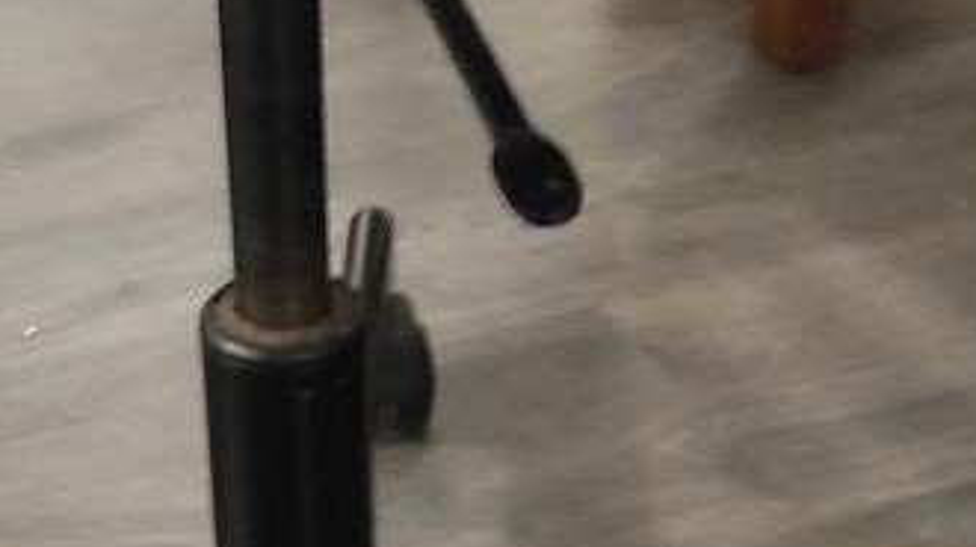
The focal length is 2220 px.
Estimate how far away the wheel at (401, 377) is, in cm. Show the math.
Edge pixels: (398, 291), (404, 445)
Real span ≈ 6.9 cm
Span in pixels = sqrt((404 - 398)^2 + (445 - 291)^2) = 154 px
Distance from the camera = focal length * real span / span in pixels = 2220 * 6.9 / 154 = 99.5 cm
